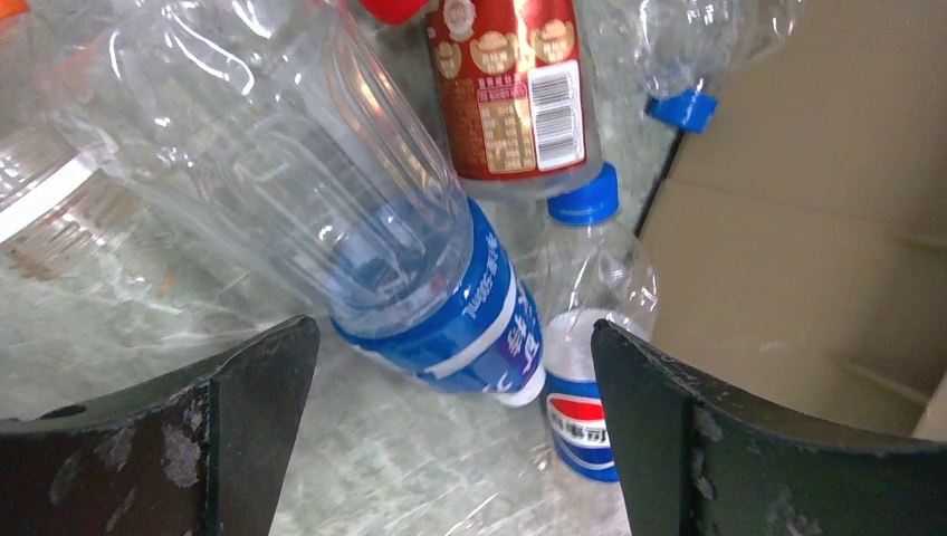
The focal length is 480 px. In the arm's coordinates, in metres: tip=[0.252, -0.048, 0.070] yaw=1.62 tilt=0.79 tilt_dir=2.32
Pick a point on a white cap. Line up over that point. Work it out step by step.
White cap: pixel (517, 399)
Going straight down, the gripper lands at: (452, 327)
Error right in the image ≈ 0.038 m
Error up in the image ≈ -0.050 m
Image right, in the arm's axes = (cos(yaw), sin(yaw)) = (cos(1.62), sin(1.62)) = (-0.049, 0.999)
Image up, in the arm's axes = (-sin(yaw), cos(yaw)) = (-0.999, -0.049)
Move = error right · image right + error up · image up = 0.038 · (-0.049, 0.999) + (-0.050) · (-0.999, -0.049) = (0.048, 0.040) m
New position = tip + move = (0.252, -0.048) + (0.048, 0.040) = (0.300, -0.008) m
Distance to move = √(0.048² + 0.040²) = 0.062 m
Already lined up (within 0.02 m)? 0.062 ≥ 0.02, so no
